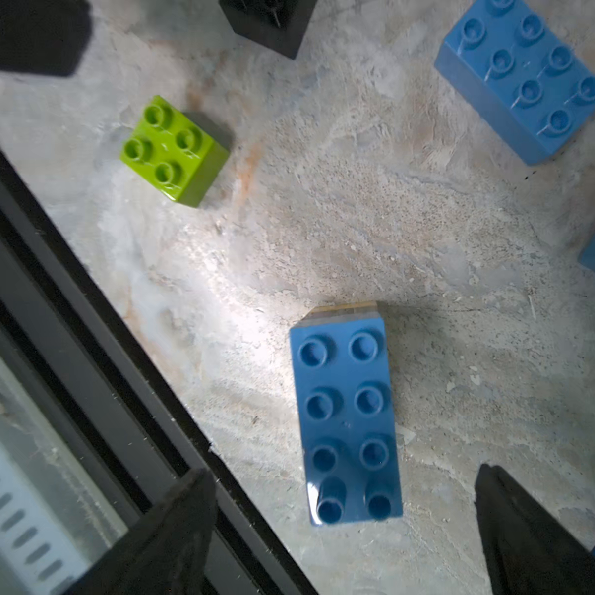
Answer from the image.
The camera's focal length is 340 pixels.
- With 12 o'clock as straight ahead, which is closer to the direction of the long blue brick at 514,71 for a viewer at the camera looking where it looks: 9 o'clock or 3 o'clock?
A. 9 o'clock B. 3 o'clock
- B
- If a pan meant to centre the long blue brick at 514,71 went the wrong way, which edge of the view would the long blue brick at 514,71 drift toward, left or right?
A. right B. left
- A
